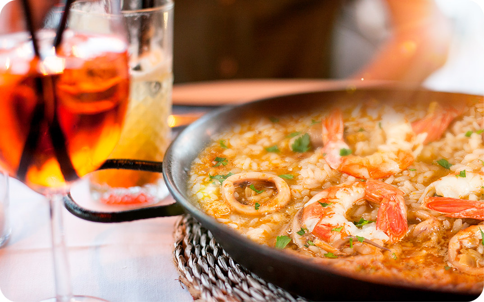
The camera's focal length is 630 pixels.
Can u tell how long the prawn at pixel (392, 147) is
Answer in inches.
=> 4.2in
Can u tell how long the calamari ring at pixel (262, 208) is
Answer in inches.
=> 1.8in
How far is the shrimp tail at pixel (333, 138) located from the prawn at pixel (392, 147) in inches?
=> 1.8in
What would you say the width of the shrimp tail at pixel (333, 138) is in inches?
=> 0.6in
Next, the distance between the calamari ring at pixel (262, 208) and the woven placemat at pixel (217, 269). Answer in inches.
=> 1.9in
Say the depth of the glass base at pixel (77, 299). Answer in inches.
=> 14.9in
